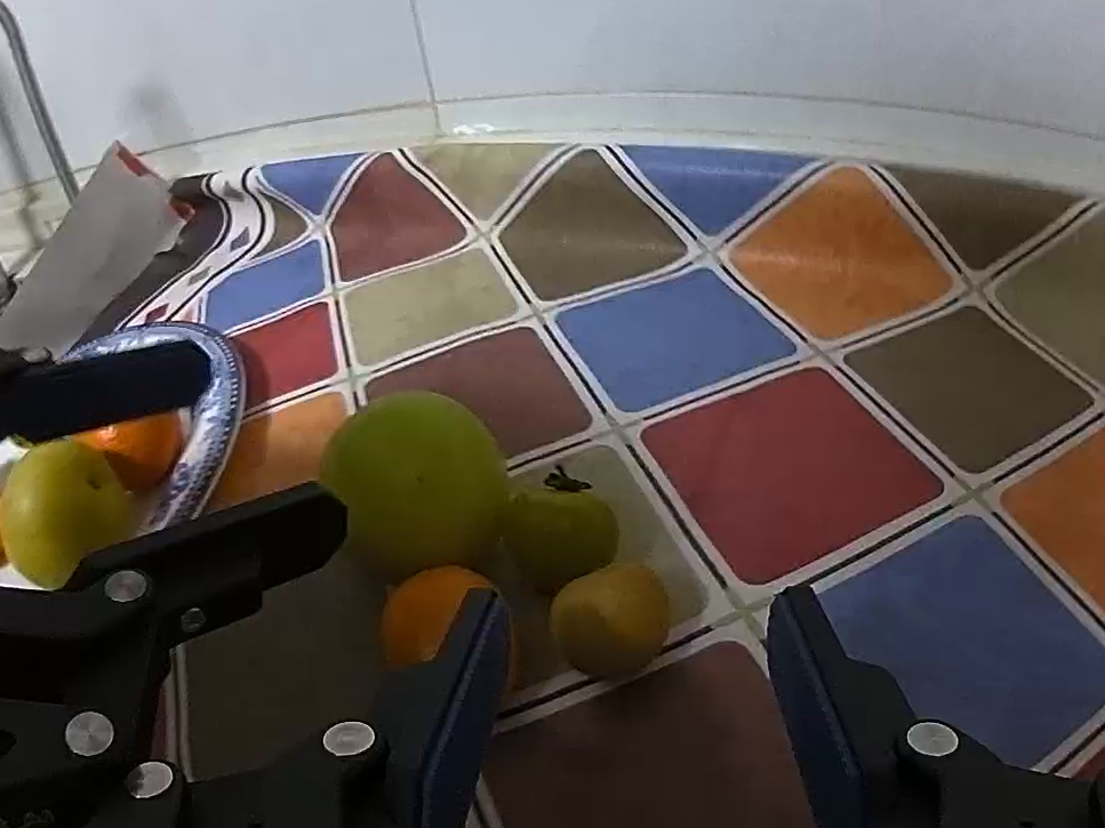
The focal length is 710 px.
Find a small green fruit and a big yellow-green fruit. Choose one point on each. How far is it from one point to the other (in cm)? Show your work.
Small green fruit: at (561, 533), depth ≈ 16.3 cm
Big yellow-green fruit: at (415, 472), depth ≈ 15.7 cm
Gap in the image plane ≈ 3.7 cm
Depth gap = 16.3 − 15.7 = 0.6 cm
Distance = √(gap in the image plane² + depth gap²) = √(3.7² + 0.6²) = 3.7 cm
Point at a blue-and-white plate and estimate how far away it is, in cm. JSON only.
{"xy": [174, 497], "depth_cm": 19.9}
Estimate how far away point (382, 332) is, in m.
0.274
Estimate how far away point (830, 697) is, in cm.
8.5
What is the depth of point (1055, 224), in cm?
23.1
